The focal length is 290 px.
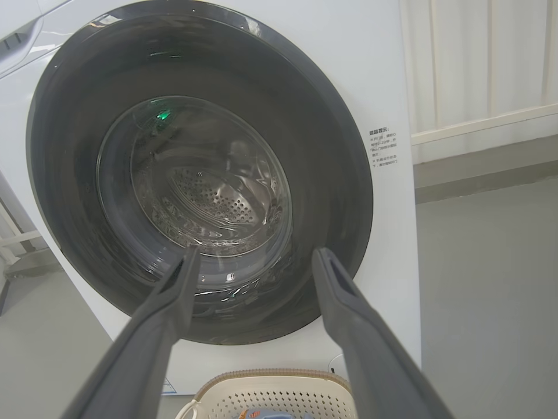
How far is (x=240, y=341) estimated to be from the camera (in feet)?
1.447

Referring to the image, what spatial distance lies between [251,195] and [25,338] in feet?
3.683

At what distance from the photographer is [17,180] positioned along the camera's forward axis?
0.378m

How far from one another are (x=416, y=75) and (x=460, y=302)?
29.55 inches

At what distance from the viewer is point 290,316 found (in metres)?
0.405

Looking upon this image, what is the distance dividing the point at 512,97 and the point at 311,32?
107.3 centimetres

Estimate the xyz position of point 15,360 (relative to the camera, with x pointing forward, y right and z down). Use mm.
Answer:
(822, -876, 508)

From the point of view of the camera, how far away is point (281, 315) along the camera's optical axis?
40.7 cm

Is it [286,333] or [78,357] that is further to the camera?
[78,357]

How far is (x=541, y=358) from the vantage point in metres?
0.525

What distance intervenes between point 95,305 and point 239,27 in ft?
1.684

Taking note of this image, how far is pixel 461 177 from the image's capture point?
3.704 feet

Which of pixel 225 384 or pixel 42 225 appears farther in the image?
pixel 225 384

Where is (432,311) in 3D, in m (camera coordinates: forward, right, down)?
(0.674, 0.346, 0.232)

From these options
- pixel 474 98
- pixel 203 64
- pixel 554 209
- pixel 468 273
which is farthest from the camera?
pixel 474 98

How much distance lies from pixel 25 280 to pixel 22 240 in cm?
21.7

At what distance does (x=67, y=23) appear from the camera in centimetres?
29.4

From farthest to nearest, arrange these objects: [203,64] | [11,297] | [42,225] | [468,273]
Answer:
[11,297] → [468,273] → [42,225] → [203,64]

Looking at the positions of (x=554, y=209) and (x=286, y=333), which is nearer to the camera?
(x=286, y=333)

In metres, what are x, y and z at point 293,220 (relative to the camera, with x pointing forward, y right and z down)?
(0.365, 0.017, 0.015)

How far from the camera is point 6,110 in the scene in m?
0.337

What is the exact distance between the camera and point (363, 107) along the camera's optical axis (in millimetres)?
321

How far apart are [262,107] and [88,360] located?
0.880 m
